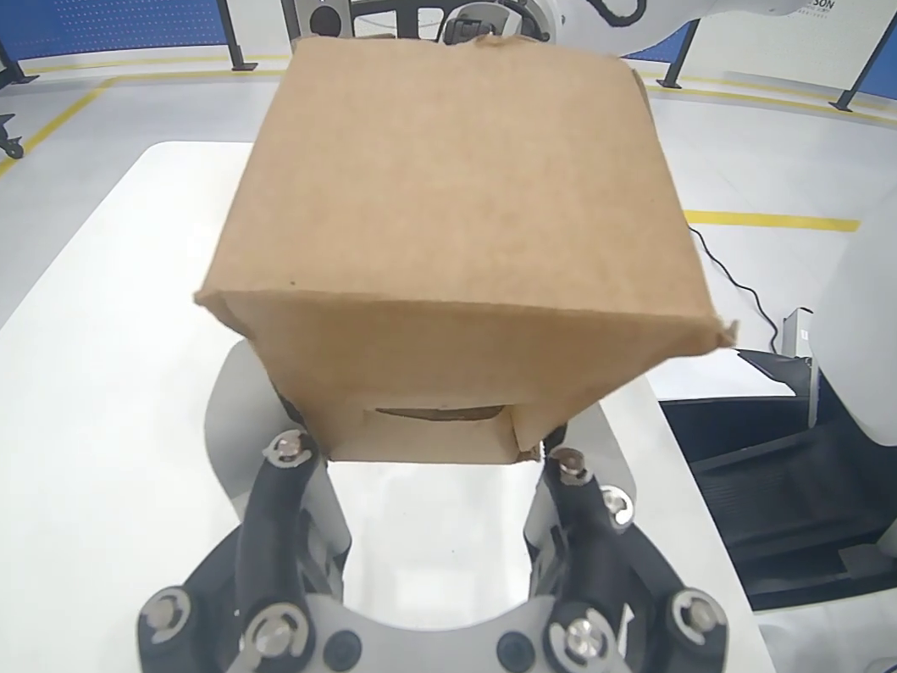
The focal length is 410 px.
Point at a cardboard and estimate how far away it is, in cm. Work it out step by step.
Position in the image: (456, 247)
Edge pixels: (217, 250), (694, 250)
Size in pixels = 694 - 217 = 477 px
Actual size: about 7.4 cm
Distance from the camera = focal length * actual size / size in pixels = 410 * 7.4 / 477 = 6.4 cm
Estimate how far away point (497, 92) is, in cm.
7.8
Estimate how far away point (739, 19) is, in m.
2.431
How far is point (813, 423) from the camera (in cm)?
61.1
